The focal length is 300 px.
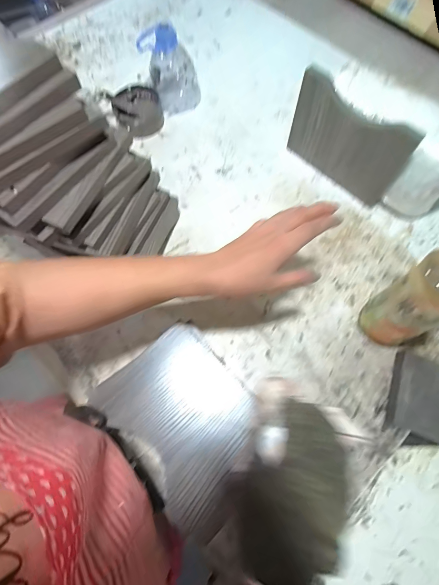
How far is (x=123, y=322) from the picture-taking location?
1.460 feet

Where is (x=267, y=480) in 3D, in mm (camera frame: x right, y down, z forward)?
(38, 151, 240)

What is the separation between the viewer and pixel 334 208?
343 mm

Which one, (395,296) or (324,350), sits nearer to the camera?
(395,296)

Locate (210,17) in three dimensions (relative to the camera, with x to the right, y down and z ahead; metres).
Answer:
(-0.021, -0.661, 0.717)

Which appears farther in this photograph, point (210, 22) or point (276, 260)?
point (210, 22)

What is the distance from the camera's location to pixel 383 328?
389 mm

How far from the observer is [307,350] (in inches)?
17.20

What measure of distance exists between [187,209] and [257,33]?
521 mm

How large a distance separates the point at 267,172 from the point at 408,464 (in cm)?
50.5

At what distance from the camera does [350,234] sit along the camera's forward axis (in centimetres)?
50.6

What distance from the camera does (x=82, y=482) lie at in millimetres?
188

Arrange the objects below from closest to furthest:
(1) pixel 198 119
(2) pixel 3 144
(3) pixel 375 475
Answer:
(2) pixel 3 144
(3) pixel 375 475
(1) pixel 198 119

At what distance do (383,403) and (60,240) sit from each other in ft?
1.52

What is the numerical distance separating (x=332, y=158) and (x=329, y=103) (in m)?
0.09

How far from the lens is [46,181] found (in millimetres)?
309

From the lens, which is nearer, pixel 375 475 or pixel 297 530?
pixel 297 530

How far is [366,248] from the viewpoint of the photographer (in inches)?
19.59

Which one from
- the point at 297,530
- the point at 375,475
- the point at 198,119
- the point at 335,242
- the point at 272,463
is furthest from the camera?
the point at 198,119

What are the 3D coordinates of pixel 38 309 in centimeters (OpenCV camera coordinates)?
(-15.4, 1.4, 25.5)

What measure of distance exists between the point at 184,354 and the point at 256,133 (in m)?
0.46

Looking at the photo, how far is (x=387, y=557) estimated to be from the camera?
0.36 metres

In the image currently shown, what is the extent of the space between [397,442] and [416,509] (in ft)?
0.27
